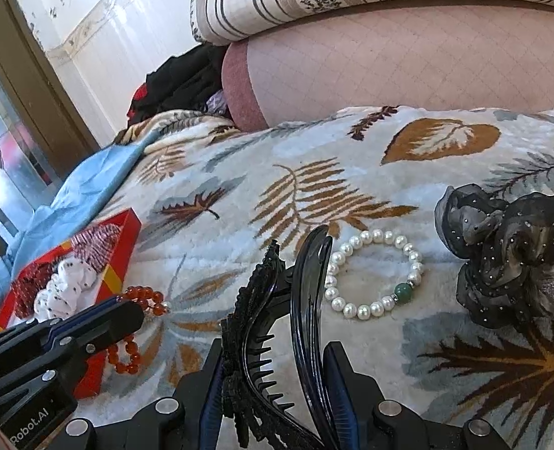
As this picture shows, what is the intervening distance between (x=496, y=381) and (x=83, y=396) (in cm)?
30.3

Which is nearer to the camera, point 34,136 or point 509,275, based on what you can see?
point 509,275

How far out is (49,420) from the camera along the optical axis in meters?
0.077

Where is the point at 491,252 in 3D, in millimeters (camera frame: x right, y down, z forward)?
(100, 9, 118)

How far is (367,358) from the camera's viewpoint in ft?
0.531

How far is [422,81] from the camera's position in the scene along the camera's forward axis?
1.343 ft

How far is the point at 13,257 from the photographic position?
471mm

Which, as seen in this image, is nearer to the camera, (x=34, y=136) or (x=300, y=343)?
(x=300, y=343)

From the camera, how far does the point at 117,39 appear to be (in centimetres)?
87.8

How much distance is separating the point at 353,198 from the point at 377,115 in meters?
0.228

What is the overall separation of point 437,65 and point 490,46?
0.100 meters

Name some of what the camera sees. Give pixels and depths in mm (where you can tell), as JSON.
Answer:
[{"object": "red tray", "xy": [126, 244], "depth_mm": 344}, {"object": "pearl bracelet", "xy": [373, 274]}, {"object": "dark sheer scrunchie", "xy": [526, 254], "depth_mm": 103}, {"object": "black hair clip", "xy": [276, 334]}]

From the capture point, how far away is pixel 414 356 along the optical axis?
0.150m

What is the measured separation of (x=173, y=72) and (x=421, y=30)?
62.5 centimetres

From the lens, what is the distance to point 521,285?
0.372ft

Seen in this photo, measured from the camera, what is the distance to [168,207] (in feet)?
1.359

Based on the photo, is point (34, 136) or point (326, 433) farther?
point (34, 136)

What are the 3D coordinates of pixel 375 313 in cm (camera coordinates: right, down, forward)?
(6.3, 5.4, 18.1)
